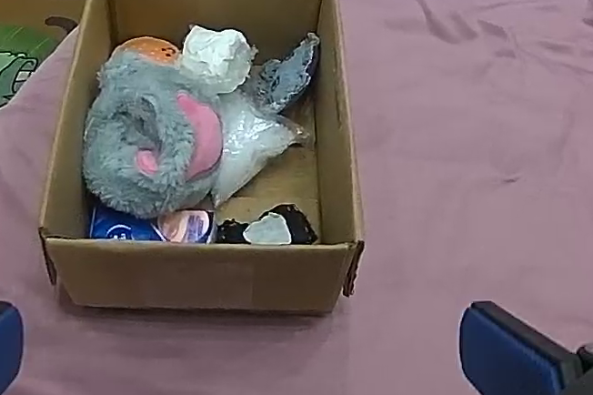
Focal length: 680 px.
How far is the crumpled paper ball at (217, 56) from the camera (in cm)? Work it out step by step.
Actual size ≈ 4.6 cm
Endpoints: (188, 34), (246, 77)
Size in the image = √((246 − 188)² + (77 − 34)²) = 72 px
Depth = focal length × actual size ÷ size in the image = 680 × 4.6 ÷ 72 = 43.4 cm
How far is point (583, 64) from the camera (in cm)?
50.5
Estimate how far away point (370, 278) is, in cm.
39.8
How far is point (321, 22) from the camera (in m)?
0.433
